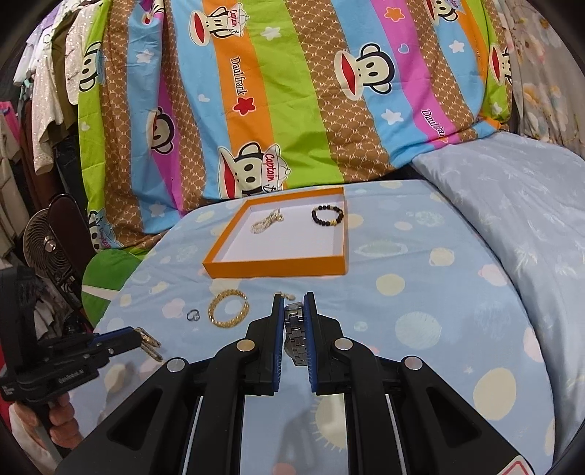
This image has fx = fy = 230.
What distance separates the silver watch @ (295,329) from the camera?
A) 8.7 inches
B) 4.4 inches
B
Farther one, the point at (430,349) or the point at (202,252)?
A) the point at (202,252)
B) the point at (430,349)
A
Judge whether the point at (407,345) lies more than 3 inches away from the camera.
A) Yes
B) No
A
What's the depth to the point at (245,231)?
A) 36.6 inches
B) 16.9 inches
B
